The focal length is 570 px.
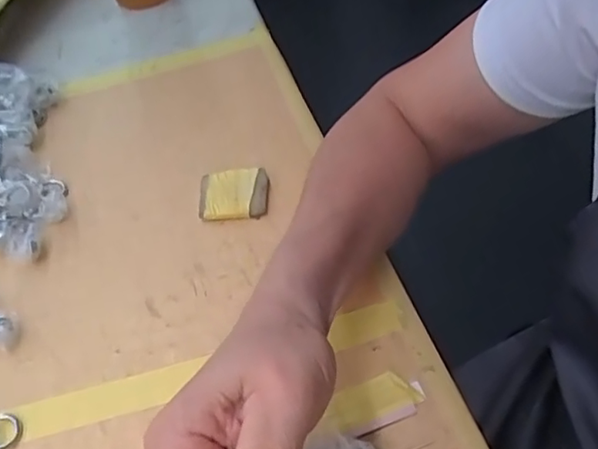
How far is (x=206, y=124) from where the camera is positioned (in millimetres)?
506

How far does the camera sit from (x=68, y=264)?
16.69 inches

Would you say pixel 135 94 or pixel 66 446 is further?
pixel 135 94

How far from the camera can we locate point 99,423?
34.1cm

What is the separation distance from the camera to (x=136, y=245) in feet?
1.43

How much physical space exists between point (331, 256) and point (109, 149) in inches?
10.28

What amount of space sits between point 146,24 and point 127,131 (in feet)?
0.71

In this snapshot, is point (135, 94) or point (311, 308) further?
point (135, 94)

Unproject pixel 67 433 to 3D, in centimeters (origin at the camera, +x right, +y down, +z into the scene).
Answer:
(-13.7, 12.3, 34.0)

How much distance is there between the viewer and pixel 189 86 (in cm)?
54.0

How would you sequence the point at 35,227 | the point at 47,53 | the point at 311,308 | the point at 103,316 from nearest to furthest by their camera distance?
1. the point at 311,308
2. the point at 103,316
3. the point at 35,227
4. the point at 47,53

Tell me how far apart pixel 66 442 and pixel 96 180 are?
0.698ft

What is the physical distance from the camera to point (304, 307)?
272mm

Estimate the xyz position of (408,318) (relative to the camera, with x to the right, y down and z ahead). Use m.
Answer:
(0.069, 0.060, 0.365)

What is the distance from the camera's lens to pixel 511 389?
1.602ft

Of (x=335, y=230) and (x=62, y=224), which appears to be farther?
(x=62, y=224)

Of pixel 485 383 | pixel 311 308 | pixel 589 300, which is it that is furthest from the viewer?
pixel 485 383

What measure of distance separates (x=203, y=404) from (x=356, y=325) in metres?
0.16

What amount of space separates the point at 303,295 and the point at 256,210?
166 millimetres

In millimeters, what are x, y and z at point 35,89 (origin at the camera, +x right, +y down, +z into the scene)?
(-245, -125, 533)

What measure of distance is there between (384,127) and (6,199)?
0.30 m

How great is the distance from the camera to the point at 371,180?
0.36 metres

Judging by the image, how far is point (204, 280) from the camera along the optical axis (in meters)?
0.40
